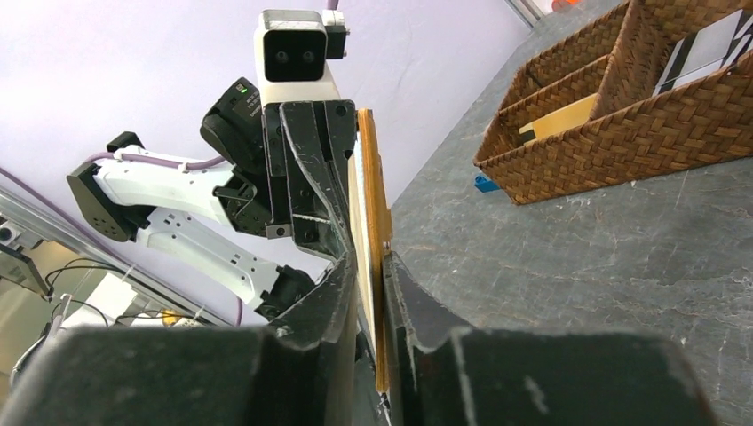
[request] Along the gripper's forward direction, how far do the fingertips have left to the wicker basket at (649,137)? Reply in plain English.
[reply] 157 millimeters forward.
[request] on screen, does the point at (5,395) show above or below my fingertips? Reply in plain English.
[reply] In the 2D image, the point at (5,395) is below the fingertips.
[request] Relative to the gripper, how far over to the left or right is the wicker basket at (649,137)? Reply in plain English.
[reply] Maybe 219 millimeters right.
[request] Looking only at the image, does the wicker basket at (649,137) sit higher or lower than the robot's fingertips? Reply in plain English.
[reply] In the image, the wicker basket at (649,137) appears higher than the robot's fingertips.
